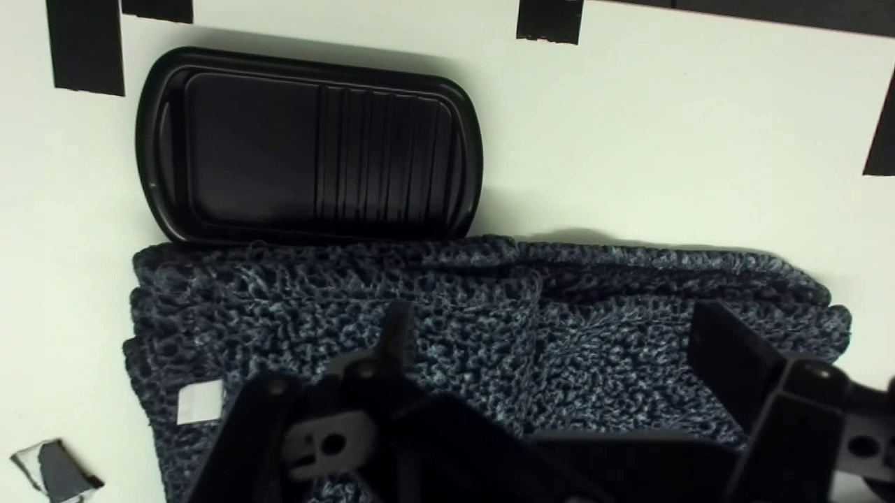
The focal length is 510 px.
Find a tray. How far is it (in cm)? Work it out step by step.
Location: (266, 147)
Edges: (135, 144), (481, 144)
Apparent size = 481 - 135 = 346 px
True size ~ 26.4 cm
Distance = focal length * true size / apparent size = 510 * 26.4 / 346 = 38.9 cm
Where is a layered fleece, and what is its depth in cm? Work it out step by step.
Location: (461, 335)
Edges: (129, 377), (842, 306)
Apparent size = sqrt((842 - 129)**2 + (377 - 306)**2) = 717 px
True size ~ 60.2 cm
Distance = focal length * true size / apparent size = 510 * 60.2 / 717 = 42.8 cm
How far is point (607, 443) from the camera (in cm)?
9.4
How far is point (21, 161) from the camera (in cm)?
41.5
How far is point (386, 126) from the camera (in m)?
0.420
